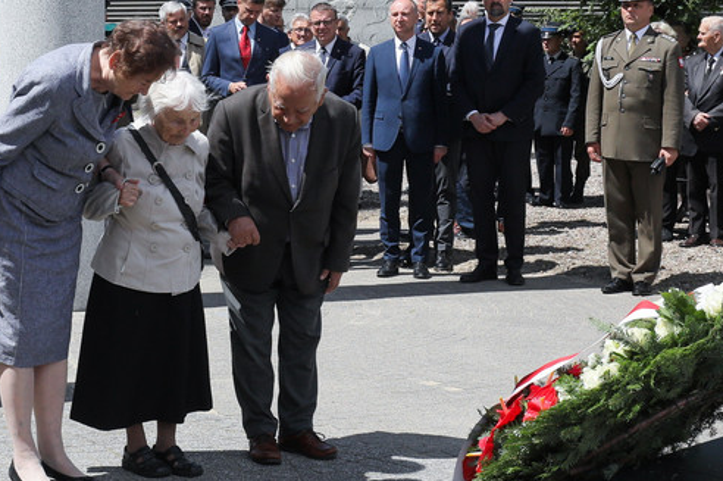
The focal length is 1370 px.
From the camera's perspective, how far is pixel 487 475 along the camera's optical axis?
4179 mm

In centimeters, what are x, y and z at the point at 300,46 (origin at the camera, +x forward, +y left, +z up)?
(1159, 52, 164)

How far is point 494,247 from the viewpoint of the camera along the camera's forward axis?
10883mm

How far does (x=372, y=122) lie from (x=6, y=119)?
6018mm

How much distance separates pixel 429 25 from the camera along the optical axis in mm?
12025

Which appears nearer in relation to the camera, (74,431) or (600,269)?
(74,431)

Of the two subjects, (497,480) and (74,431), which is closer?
(497,480)

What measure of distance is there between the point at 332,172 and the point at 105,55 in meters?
1.20

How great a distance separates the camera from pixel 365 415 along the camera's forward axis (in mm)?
6871

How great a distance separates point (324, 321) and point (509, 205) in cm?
220

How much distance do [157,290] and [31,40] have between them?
3774 mm

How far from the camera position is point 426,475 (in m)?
5.87

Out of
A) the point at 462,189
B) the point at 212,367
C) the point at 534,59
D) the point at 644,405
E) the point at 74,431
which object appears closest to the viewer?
the point at 644,405

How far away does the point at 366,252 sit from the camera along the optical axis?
12.5 metres

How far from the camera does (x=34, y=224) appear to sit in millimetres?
5369

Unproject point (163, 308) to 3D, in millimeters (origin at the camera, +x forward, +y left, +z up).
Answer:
(5685, 818, -280)

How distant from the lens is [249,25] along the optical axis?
11.6 m

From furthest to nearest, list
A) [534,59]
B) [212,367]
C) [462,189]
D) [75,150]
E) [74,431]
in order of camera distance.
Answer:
[462,189], [534,59], [212,367], [74,431], [75,150]

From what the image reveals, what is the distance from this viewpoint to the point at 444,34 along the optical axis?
12.1 meters

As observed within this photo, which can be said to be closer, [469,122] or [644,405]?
[644,405]

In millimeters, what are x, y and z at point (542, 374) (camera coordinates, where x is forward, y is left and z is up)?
(4455, -591, -435)

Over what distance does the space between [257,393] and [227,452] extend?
33 cm

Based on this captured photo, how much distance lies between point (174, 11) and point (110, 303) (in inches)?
245
